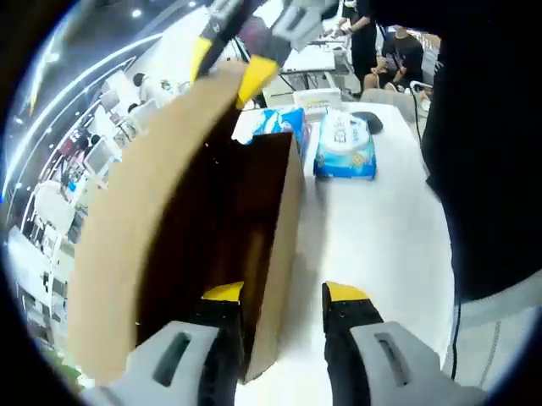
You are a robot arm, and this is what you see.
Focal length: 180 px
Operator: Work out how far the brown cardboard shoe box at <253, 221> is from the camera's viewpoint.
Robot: 0.262 m
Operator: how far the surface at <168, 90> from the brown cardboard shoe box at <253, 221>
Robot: 4.147 m
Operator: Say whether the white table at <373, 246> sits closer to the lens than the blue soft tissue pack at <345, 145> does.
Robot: yes
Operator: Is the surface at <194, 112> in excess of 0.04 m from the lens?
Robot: yes
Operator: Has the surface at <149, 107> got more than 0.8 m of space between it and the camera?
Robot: yes
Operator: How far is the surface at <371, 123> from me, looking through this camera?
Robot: 0.318 m
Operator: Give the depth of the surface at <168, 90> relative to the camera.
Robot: 2.623 m
